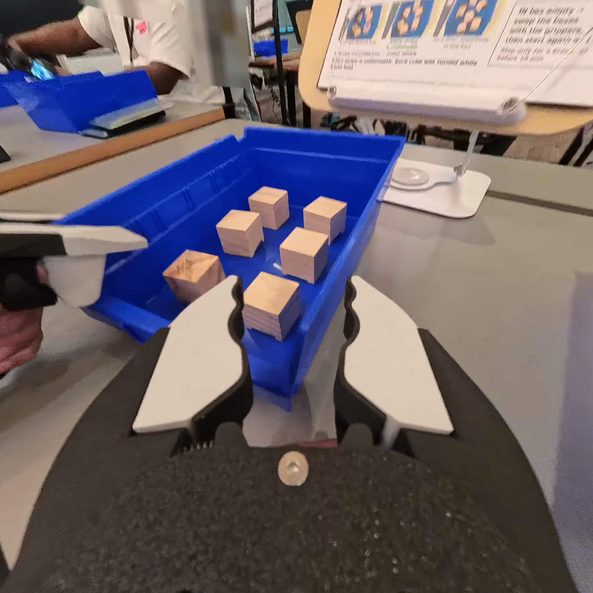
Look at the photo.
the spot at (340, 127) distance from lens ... 108.4in
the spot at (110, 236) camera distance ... 7.3in
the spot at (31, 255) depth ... 6.1in
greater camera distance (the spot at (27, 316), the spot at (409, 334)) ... The spot at (27, 316)
